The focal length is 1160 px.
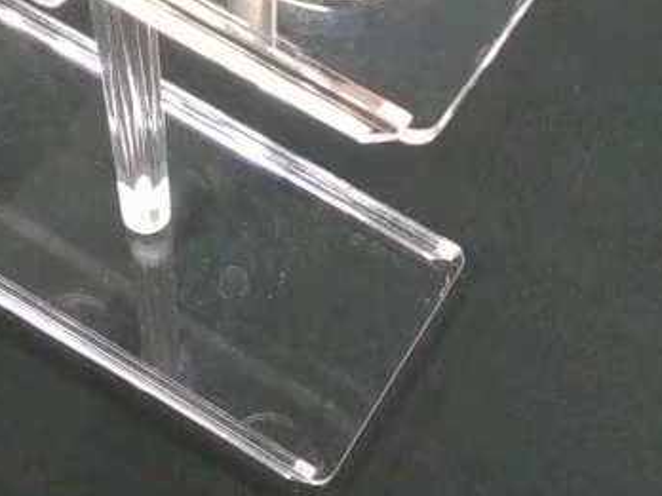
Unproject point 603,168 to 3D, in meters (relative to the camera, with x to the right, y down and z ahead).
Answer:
(0.101, -0.029, 0.423)

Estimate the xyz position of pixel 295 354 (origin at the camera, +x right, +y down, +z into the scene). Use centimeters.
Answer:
(-1.1, 3.4, 38.0)

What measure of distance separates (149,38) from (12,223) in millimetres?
116

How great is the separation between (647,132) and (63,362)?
0.226 meters

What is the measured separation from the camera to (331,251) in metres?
0.397

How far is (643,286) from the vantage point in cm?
40.2

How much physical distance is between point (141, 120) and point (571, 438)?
16.9cm

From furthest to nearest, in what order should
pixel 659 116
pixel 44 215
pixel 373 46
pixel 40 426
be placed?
pixel 659 116, pixel 44 215, pixel 40 426, pixel 373 46

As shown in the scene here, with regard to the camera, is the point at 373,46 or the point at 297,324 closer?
the point at 373,46

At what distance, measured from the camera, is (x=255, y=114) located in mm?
421

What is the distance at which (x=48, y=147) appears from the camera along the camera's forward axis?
0.407 metres

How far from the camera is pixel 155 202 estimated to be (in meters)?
0.380

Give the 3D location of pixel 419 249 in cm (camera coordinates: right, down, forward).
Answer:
(3.1, 0.1, 40.0)

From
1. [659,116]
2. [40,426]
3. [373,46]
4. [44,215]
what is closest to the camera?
[373,46]

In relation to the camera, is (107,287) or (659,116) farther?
(659,116)

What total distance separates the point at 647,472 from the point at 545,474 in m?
0.033

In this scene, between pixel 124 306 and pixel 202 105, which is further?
pixel 202 105

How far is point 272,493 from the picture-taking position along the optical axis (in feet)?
1.178

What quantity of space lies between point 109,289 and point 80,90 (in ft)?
0.262

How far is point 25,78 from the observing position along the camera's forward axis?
0.419m

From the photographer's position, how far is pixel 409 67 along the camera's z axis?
8.28 inches

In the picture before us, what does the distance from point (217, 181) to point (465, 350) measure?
10.4cm

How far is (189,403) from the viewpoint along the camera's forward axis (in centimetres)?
37.0
